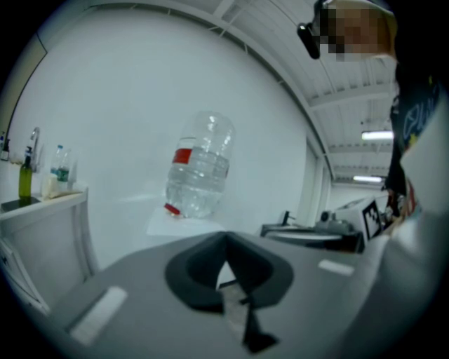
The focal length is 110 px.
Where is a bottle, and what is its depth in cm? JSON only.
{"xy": [200, 165], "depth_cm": 35.1}
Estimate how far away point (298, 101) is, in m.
1.654
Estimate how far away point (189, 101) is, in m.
0.593
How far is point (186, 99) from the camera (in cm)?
58.1
